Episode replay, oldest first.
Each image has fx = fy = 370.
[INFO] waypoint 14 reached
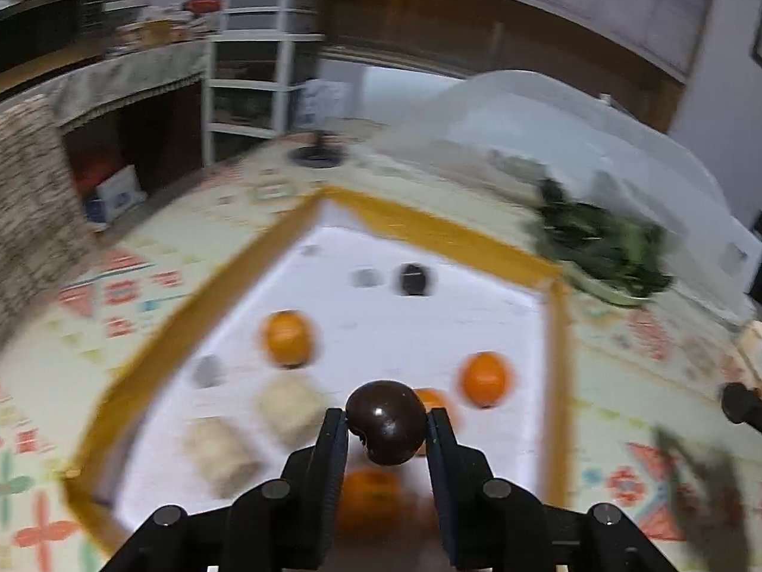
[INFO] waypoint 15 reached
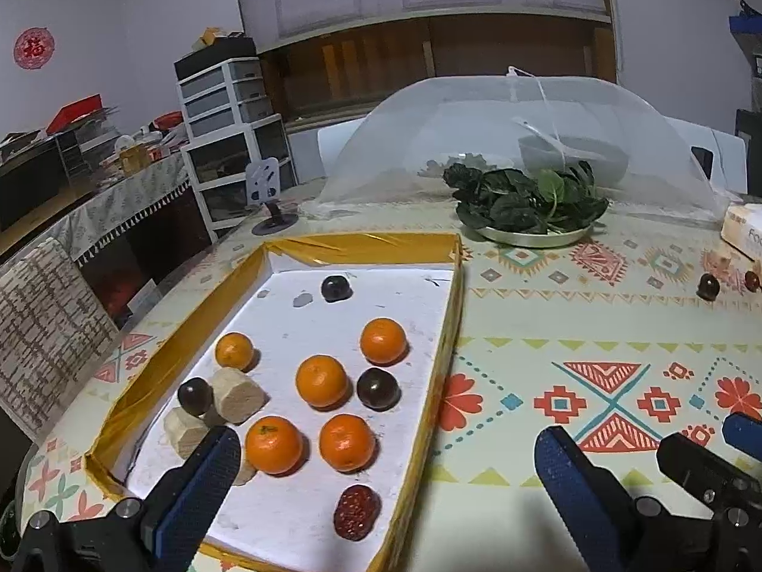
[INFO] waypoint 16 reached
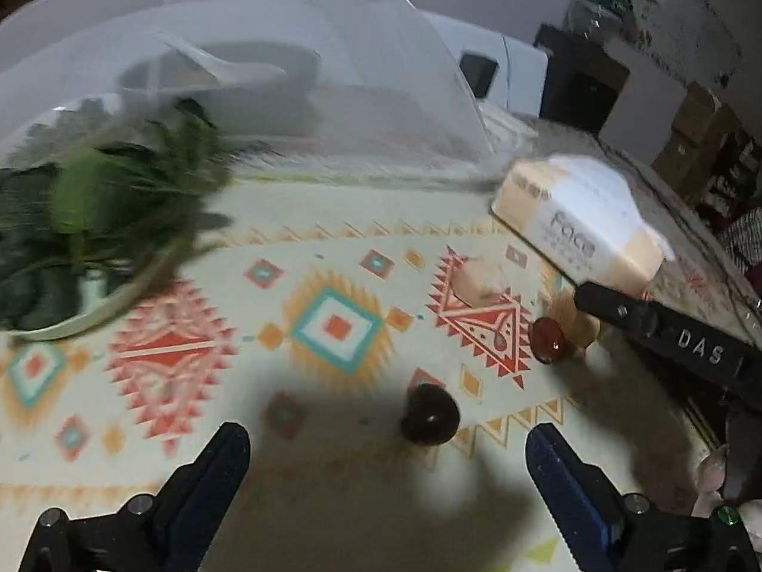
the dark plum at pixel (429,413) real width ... 2.6 centimetres
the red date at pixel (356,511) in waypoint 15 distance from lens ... 17.1 centimetres
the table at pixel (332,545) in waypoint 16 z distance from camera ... 13.0 centimetres
